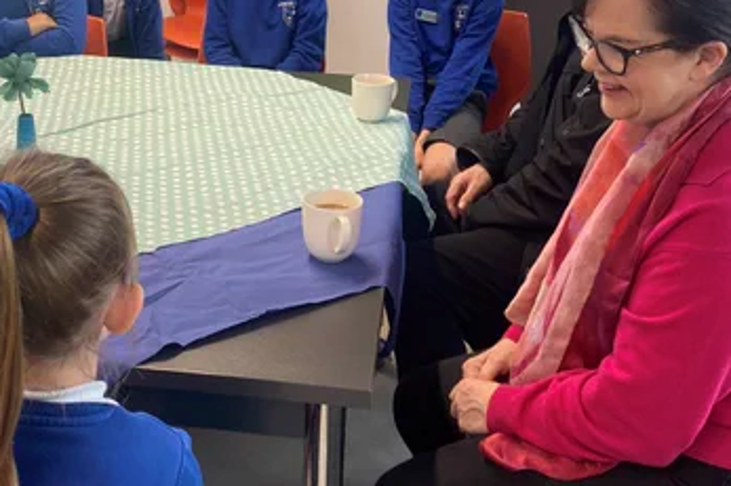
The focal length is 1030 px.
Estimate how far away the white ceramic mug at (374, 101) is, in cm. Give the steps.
Edge pixels: (372, 74), (372, 123)
Actual size ≈ 9.8 cm
Size in pixels = 123 - 74 = 49 px
Depth = focal length · actual size / size in pixels = 1030 · 9.8 / 49 = 206.0 cm
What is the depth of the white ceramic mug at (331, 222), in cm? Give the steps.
Edge pixels: (331, 189), (331, 264)
Actual size ≈ 10.1 cm
Size in pixels = 264 - 189 = 75 px
Depth = focal length · actual size / size in pixels = 1030 · 10.1 / 75 = 138.7 cm
